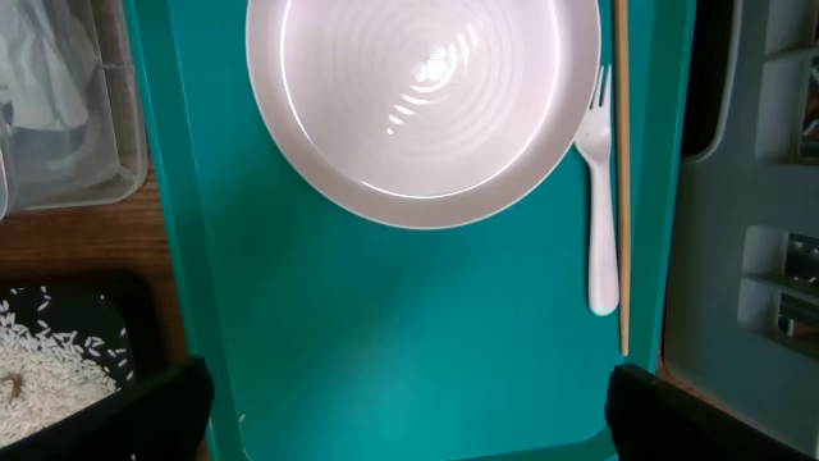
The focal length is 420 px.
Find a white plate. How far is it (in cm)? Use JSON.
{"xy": [422, 94], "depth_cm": 23.6}
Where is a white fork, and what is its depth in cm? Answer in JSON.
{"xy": [593, 140], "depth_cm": 25.1}
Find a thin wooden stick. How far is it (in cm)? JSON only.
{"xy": [621, 103], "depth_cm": 25.0}
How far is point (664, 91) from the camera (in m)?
0.248
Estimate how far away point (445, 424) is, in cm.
29.6
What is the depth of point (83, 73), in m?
0.200
